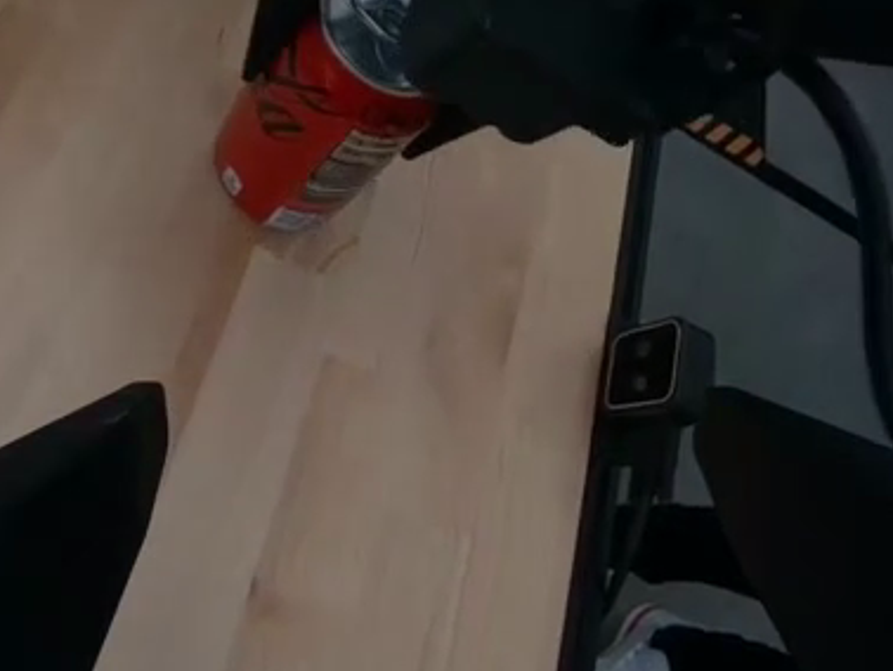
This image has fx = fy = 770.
If you want to line up with the can, is it a left or a right move?
left

Say the depth of the can.
about 26.0 cm

